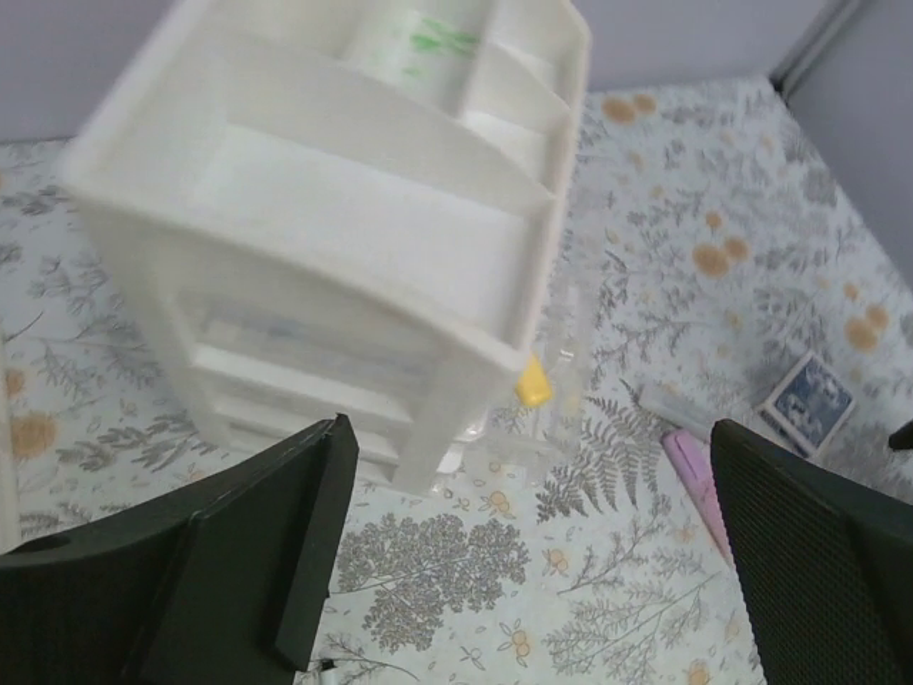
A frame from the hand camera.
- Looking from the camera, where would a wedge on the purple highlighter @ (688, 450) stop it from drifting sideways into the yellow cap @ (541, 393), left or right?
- left
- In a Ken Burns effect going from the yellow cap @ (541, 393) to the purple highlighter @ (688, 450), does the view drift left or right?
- right
